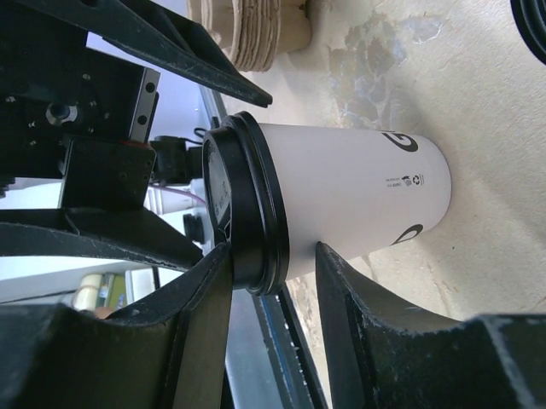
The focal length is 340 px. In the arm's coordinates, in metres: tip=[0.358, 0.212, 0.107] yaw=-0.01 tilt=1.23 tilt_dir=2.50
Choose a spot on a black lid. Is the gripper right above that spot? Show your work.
Black lid: at (247, 213)
Spot straight below the gripper: (406, 227)
Error right in the image ≈ 0.010 m (as if seen from straight overhead; perspective puts the point's pixel left of the landing spot)
Error up in the image ≈ 0.022 m
Image right, in the arm's axes = (cos(yaw), sin(yaw)) = (cos(-0.01), sin(-0.01)) = (1.000, -0.010)
Image up, in the arm's axes = (-sin(yaw), cos(yaw)) = (0.010, 1.000)
Move = error right × image right + error up × image up = 0.010 × (1.000, -0.010) + 0.022 × (0.010, 1.000) = (0.010, 0.022) m
New position = tip + move = (0.358, 0.212) + (0.010, 0.022) = (0.368, 0.234) m
Length of the move = √(0.010² + 0.022²) = 0.024 m
Lined up (within 0.02 m)? 0.024 ≥ 0.02, so no
